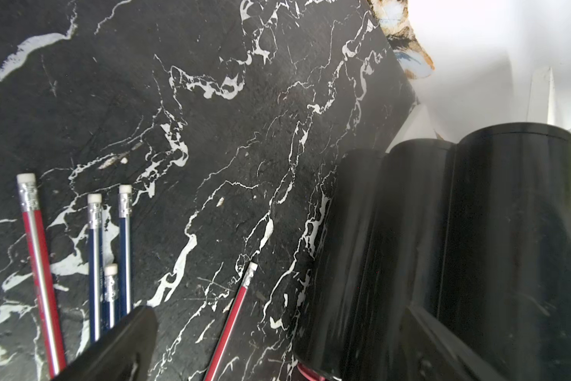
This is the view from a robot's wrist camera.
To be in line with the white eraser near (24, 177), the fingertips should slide 5.4 in left.
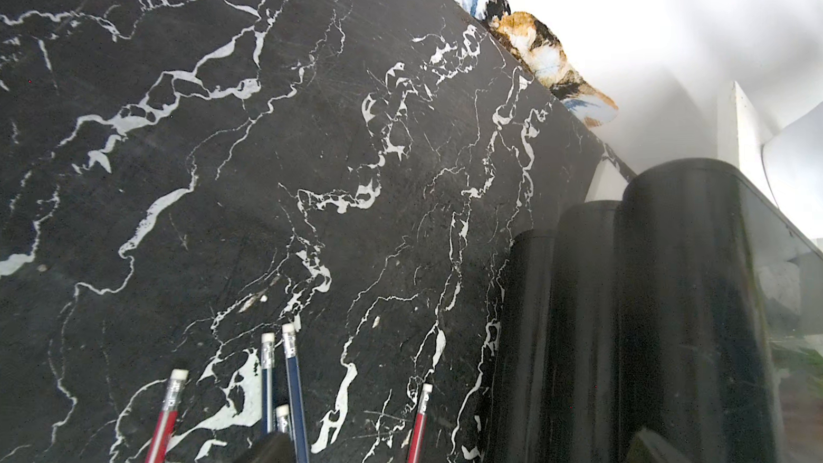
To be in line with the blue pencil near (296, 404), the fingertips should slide 3.9 in left.
